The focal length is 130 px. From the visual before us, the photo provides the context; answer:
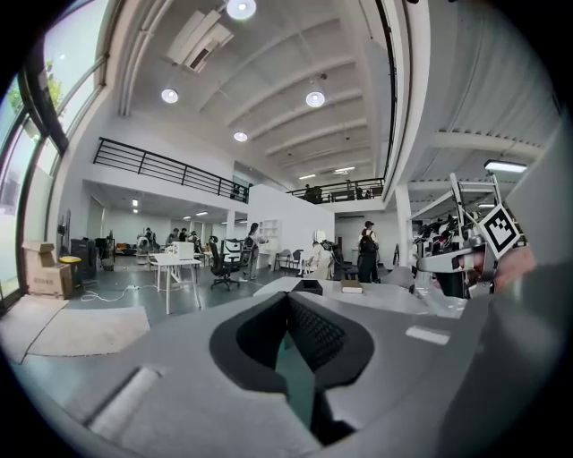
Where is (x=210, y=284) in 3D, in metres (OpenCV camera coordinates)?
(-1.879, 1.487, 2.990)

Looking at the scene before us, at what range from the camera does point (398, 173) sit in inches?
86.76

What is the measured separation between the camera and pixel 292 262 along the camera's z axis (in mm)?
4565

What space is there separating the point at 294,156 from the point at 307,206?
4579 millimetres

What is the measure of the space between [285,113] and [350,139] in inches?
137.73

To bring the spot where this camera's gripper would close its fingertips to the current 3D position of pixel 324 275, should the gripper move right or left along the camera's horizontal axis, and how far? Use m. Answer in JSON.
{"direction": "right", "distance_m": 0.508}

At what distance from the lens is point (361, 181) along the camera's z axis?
208.13 inches

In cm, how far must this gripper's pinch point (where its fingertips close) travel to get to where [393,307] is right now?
95.8

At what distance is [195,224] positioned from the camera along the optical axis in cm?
716.9

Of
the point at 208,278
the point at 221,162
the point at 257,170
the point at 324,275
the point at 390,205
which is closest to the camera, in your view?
the point at 324,275

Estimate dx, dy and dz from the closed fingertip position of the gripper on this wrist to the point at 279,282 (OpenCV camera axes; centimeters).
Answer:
(-6.5, 51.0, 115.7)

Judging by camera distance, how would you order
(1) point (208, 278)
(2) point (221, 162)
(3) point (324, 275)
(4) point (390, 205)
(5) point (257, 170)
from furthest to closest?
(5) point (257, 170)
(2) point (221, 162)
(4) point (390, 205)
(1) point (208, 278)
(3) point (324, 275)

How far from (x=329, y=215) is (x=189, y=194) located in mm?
4982

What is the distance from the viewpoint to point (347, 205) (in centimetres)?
540.4

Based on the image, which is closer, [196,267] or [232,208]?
[196,267]

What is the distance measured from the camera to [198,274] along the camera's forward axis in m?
3.71

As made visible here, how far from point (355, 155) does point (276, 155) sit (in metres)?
4.82

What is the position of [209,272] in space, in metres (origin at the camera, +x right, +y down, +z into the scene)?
(-2.583, 1.602, 4.075)

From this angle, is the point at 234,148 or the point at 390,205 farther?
the point at 234,148

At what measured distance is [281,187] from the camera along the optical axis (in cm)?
964.6

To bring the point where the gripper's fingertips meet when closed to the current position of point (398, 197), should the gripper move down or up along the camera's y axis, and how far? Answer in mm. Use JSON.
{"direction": "up", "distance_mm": 697}

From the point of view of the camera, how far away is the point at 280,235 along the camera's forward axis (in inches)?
207.63

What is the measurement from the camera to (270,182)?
9.03 meters

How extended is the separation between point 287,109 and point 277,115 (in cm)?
55.5

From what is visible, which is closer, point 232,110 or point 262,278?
point 262,278

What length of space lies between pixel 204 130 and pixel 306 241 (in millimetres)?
6203

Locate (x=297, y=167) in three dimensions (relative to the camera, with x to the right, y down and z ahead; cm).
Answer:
(84.5, -403.4, 902.6)
